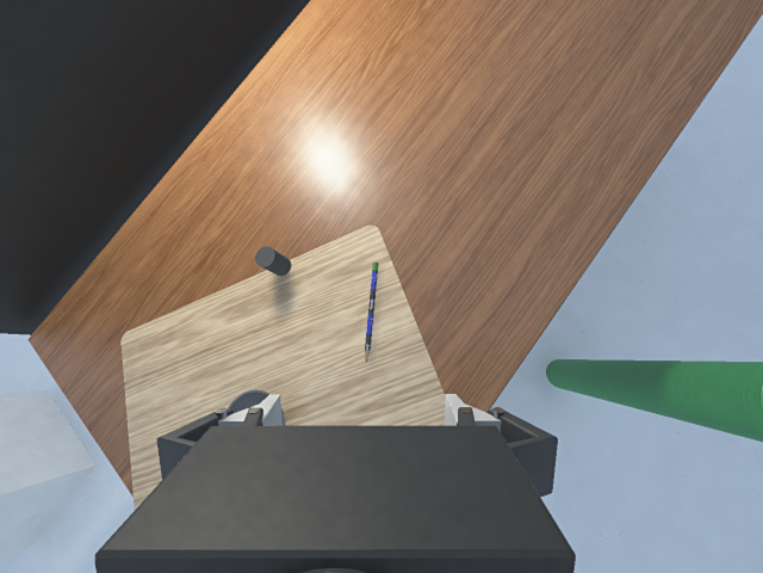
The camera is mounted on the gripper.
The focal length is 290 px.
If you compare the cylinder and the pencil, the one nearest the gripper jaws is the pencil.
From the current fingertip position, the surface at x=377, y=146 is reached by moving 0.3cm to the right, 24.5cm up and 37.7cm forward.
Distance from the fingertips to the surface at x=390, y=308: 26.7cm.
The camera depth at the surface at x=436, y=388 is 38.1cm.
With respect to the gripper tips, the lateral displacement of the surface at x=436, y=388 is 8.2cm to the right.
